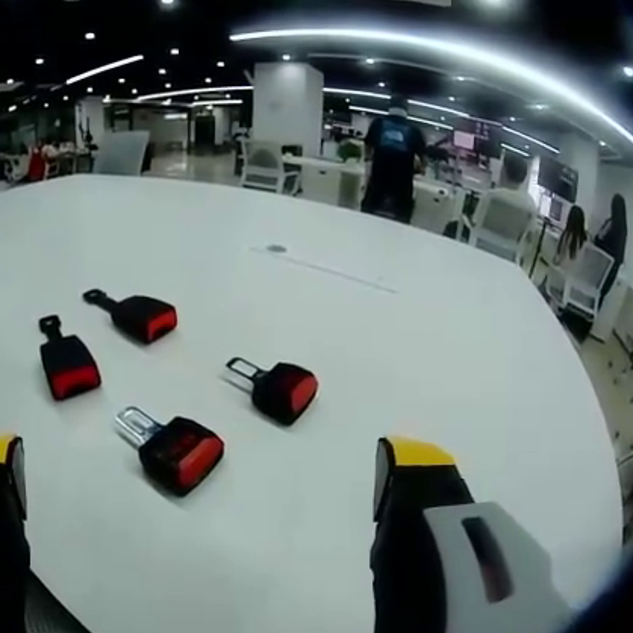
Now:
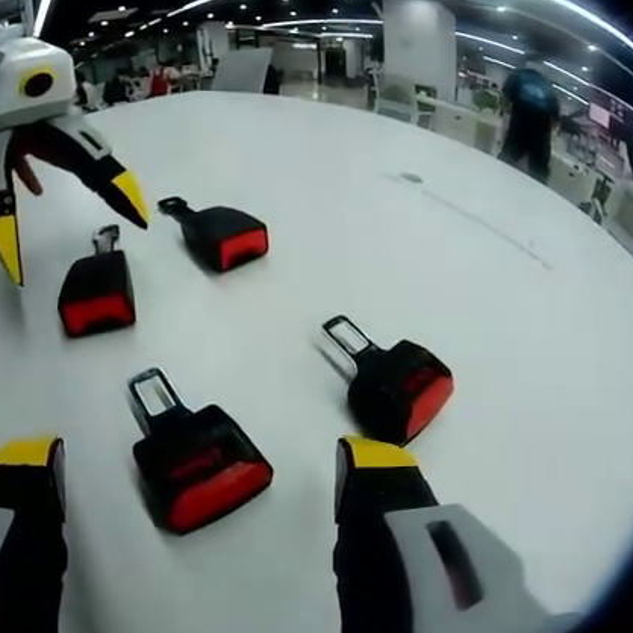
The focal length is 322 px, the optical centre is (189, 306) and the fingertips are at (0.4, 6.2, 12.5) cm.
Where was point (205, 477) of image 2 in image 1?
[187, 449]
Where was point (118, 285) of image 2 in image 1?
[86, 358]
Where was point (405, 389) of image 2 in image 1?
[284, 388]
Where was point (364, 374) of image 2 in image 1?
[258, 387]
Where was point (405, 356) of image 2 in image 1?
[281, 371]
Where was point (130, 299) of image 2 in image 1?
[96, 367]
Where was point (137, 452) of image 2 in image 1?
[141, 452]
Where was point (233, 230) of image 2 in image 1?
[153, 313]
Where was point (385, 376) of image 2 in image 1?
[270, 383]
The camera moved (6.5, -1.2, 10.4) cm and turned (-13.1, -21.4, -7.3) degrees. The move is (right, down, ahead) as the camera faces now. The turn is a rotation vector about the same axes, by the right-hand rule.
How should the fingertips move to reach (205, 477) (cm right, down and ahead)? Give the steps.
Match in image 1: (187, 449)
Lens distortion: noticeable, but triangulation still works here
Without the rotation = (187, 449) rotated by (13.1, 21.4, 7.3) degrees = (295, 379)
Shift in y = 379 - 477 = -98 px
Pixels from centre = 379 - 306 = 73 px
Depth = (focal length × move down - pixels from centre × move ahead) / shift = (322 × (-1.2) - 73 × 10.4) / (-98) = (-386.4 - 759.2) / (-98) = -1145.6 / (-98) = 11.7 cm
Right of the camera ≈ 0.7 cm
Down from the camera ≈ 7.0 cm
Offset = (right, down, depth) - fingertips = (0.7, 7.0, 11.7) - (0.4, 6.2, 12.5) = (0.3, 0.8, -0.8) cm
Would the fingertips close on that exact spot? yes
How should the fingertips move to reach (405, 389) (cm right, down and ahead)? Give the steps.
Match in image 1: (284, 388)
Lens distortion: too large to triangulate
Depth by eye ≈ 13.2 cm
Right of the camera ≈ 10.9 cm
Down from the camera ≈ 4.2 cm
Offset = (right, down, depth) - fingertips = (10.9, 4.2, 13.2) - (0.4, 6.2, 12.5) = (10.5, -2.0, 0.7) cm
Would the fingertips close on that exact spot? no
